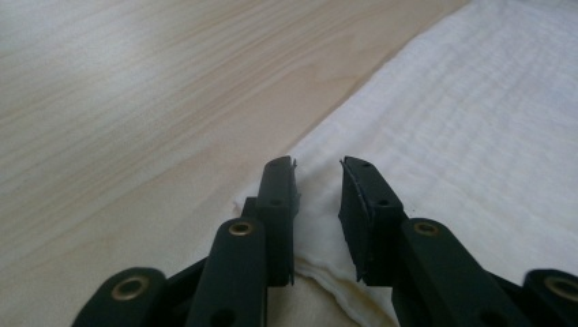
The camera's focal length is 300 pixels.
pixel (547, 81) camera depth	18.0 centimeters
pixel (262, 130)–pixel (364, 85) distance	6.3 centimeters
pixel (364, 85) camera depth	15.7 centimeters
pixel (131, 154) distance to camera	12.0 centimeters
